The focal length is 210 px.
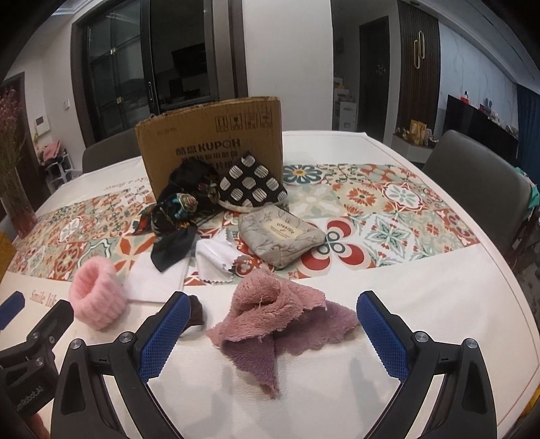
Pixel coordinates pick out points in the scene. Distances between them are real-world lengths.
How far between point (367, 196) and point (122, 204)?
1.621 ft

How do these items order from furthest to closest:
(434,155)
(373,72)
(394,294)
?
1. (373,72)
2. (434,155)
3. (394,294)

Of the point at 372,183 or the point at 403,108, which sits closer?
the point at 372,183

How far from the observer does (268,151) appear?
297 mm

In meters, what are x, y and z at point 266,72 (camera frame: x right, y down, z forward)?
(-0.043, -1.064, 1.083)

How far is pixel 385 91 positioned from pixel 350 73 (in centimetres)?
116.2

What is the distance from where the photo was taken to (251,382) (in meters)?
0.137

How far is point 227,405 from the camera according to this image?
0.395 ft

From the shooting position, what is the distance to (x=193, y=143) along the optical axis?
0.277 metres

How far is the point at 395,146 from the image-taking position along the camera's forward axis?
2.064 m

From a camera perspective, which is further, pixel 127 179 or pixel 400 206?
pixel 127 179

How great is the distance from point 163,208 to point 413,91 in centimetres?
281.7

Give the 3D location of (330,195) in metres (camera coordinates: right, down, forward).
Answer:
(0.097, -0.063, 0.336)

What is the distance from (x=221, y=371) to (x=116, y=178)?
2.088 ft

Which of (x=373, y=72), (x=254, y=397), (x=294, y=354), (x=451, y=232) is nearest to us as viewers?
(x=254, y=397)

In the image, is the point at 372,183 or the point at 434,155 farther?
the point at 434,155

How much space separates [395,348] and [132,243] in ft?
1.101

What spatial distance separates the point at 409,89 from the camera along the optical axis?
5.326ft

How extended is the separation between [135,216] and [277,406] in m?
0.370

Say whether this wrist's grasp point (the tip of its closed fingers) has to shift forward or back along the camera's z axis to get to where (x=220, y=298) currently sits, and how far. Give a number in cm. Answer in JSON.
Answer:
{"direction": "forward", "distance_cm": 7.0}

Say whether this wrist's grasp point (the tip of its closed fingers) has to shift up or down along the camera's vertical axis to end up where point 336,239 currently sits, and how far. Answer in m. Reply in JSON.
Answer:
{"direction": "up", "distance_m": 0.028}

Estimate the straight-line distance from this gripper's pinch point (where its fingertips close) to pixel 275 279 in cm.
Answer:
1.7

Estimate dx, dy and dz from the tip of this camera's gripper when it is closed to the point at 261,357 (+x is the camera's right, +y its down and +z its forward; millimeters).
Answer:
(-10, 54, 2)

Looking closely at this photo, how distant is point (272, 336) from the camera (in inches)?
5.91

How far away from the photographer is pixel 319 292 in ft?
0.541

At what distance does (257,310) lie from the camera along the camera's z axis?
0.139 m

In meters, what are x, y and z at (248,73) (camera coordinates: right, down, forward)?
(-0.164, -1.058, 1.080)
